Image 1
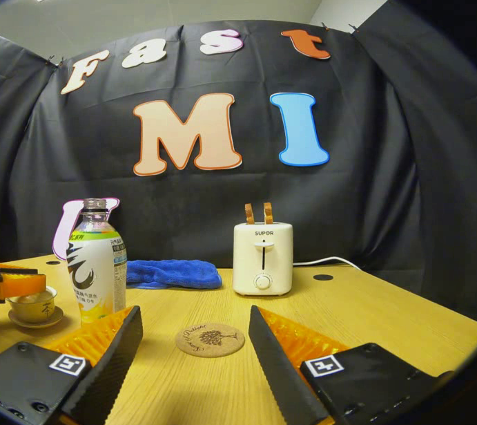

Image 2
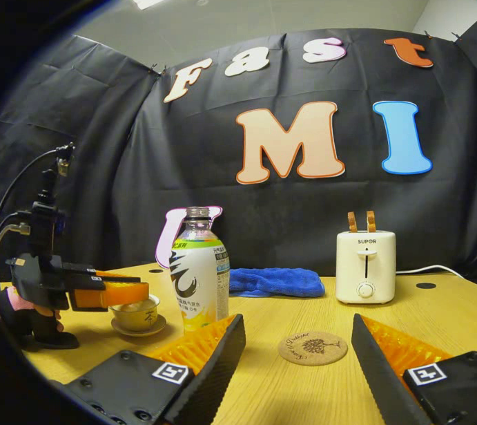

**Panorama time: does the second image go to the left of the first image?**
yes

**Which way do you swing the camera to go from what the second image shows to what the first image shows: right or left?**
right

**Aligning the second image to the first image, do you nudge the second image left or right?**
left

